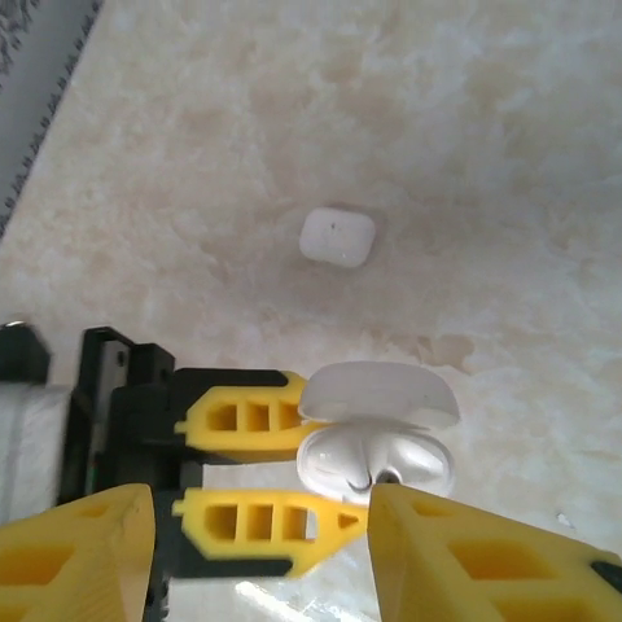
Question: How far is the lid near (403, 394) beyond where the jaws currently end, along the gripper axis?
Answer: Estimated 4.7 centimeters.

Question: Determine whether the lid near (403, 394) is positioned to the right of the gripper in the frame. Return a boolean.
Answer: True

